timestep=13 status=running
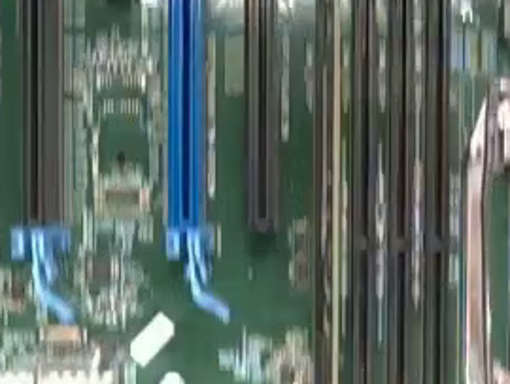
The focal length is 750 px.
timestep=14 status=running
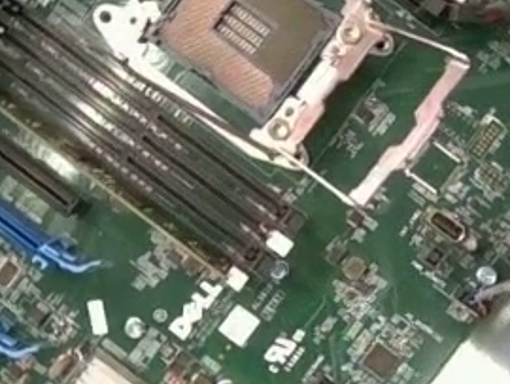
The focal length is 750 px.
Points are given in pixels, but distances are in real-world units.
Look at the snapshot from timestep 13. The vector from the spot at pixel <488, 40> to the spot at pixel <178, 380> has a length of 5.1 inches.
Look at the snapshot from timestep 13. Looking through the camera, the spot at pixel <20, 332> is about 8.4 inches away.
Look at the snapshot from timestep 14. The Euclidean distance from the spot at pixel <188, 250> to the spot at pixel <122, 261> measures 1.2 inches.
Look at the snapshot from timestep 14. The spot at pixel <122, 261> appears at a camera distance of 11.8 inches.
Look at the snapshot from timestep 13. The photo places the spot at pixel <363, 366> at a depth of 8.1 inches.
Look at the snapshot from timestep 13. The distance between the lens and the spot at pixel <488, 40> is 8.1 inches.
